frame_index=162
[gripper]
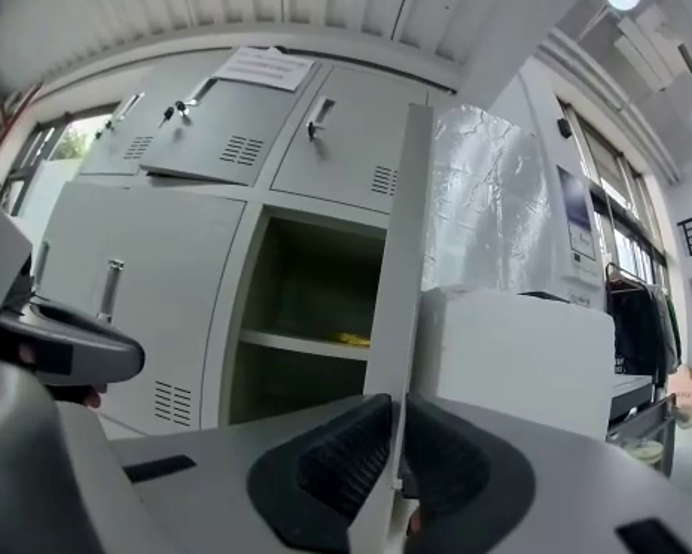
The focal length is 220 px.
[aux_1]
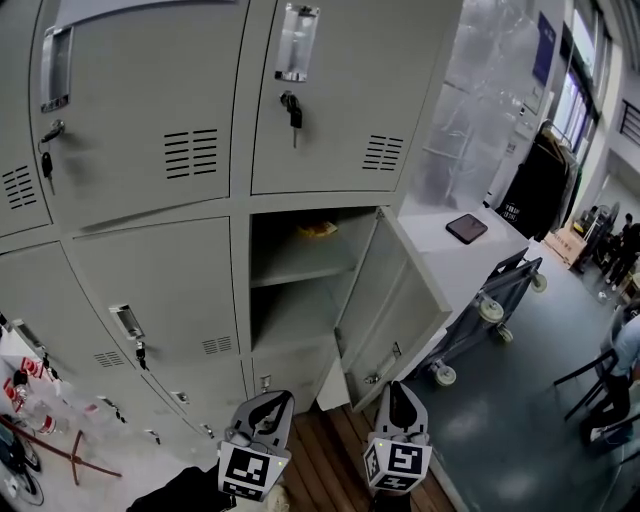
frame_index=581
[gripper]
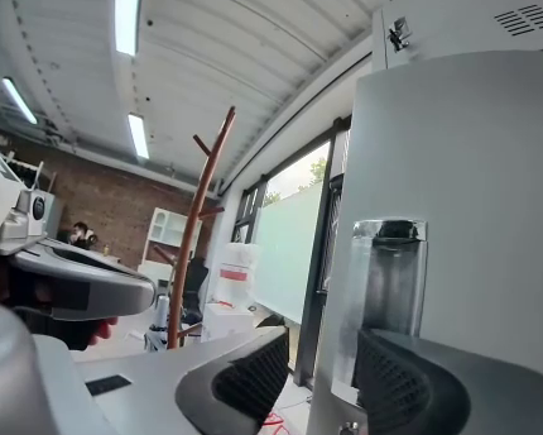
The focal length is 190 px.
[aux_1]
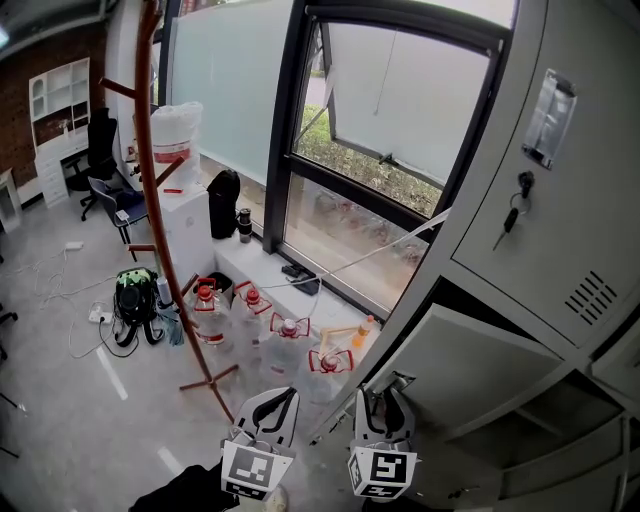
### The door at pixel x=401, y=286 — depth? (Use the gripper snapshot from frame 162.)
About 0.118 metres from the camera.

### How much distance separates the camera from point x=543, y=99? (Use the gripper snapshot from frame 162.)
About 1.368 metres from the camera.

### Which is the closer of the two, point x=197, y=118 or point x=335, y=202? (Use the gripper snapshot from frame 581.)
Looks like point x=335, y=202.

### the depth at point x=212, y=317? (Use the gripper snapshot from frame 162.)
0.342 metres from the camera.

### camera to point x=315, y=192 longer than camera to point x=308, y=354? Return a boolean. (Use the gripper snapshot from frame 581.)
True

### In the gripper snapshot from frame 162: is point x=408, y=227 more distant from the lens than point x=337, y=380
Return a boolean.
False

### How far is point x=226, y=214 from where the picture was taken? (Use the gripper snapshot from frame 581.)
The camera is 3.879 metres from point x=226, y=214.

